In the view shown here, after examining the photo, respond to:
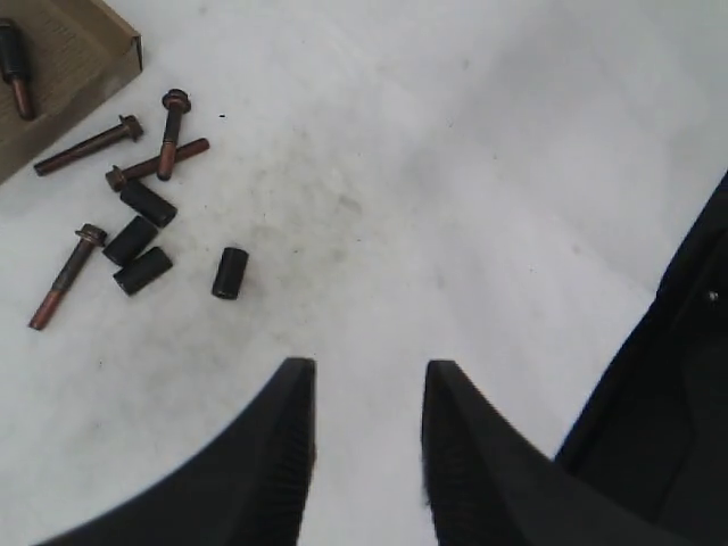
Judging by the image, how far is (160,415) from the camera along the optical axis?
14.09 inches

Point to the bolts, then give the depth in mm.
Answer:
(90, 147), 386 mm

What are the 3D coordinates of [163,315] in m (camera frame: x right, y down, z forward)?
(-0.134, 0.045, 0.375)

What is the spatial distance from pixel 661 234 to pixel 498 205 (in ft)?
0.512

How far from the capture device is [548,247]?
467 mm

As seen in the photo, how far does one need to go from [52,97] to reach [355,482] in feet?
1.105

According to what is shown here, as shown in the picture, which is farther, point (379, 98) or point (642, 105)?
point (642, 105)

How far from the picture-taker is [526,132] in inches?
19.52

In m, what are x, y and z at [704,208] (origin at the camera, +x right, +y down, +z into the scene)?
(0.313, -0.037, 0.523)

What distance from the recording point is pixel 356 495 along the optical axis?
37.4cm

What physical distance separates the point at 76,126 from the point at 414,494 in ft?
1.130

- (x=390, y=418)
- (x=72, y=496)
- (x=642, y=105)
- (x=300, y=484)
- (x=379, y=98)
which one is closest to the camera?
(x=300, y=484)

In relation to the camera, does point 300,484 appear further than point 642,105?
No

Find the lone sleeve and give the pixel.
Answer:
(229,274)

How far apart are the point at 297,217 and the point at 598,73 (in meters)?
0.330

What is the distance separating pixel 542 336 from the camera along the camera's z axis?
1.451ft

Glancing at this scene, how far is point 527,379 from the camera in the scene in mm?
428

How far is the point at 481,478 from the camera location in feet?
0.249

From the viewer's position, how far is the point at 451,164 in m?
0.468
